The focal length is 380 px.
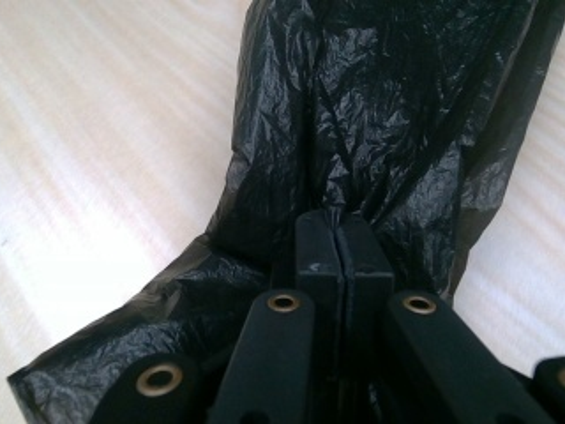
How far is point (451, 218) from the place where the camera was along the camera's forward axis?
0.097 m

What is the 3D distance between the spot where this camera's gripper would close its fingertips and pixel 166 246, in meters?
0.055

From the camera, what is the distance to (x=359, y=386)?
79 millimetres

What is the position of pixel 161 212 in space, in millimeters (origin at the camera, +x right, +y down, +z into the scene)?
(-43, 0, 138)

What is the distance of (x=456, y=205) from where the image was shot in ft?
0.320

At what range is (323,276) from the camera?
7.4 centimetres

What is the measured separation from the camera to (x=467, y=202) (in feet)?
0.340

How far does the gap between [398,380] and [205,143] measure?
0.111m

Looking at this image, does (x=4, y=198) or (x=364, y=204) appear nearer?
(x=364, y=204)

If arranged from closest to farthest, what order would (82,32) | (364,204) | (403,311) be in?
1. (403,311)
2. (364,204)
3. (82,32)

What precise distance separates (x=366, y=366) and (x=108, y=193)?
110mm

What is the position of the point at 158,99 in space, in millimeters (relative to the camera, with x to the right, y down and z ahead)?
(-51, -46, 157)

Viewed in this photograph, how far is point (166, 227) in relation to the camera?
0.136 meters

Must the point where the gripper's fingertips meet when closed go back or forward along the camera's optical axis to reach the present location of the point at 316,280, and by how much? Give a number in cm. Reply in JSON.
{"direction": "back", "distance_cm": 3.8}

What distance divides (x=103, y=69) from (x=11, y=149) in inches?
1.92

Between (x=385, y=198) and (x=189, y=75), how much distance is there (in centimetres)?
10.4

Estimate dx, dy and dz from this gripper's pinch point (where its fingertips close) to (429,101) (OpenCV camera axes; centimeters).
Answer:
(3.4, -4.2, 0.3)

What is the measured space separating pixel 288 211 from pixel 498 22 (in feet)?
0.339

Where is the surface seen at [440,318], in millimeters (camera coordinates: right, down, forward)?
(27, 18, 65)

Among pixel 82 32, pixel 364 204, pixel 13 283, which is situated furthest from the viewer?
pixel 82 32

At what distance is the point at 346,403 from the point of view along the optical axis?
8.1 cm

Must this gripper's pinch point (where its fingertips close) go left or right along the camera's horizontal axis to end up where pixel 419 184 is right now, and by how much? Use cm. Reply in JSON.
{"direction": "right", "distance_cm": 2.5}

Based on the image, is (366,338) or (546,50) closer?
(366,338)

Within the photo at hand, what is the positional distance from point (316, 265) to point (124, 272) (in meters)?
0.081

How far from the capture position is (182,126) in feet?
0.497

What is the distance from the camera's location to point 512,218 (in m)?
0.131

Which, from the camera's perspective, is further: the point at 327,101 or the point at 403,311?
the point at 327,101
